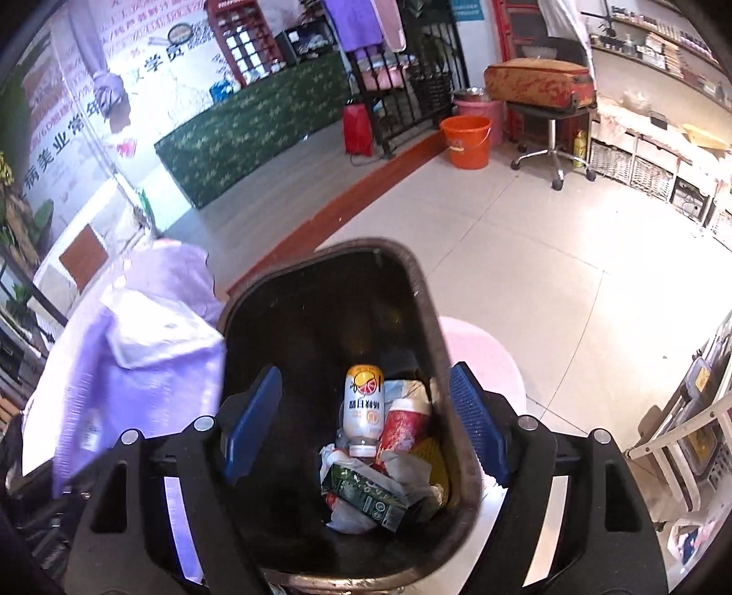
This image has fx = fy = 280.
Which one is more distant from the lens: the black trash bin seen at (422, 295) or the red cup seen at (403, 426)? Answer in JSON.
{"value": "red cup"}

How far away does the green drink carton seen at (366, 497) sit from the point where this was shot in inches? Answer in JSON.
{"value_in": 9.4}

What distance is there between the red cup seen at (403, 426) and the orange-labelled bottle seen at (364, 405) in inches? Answer in JSON.
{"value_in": 2.4}

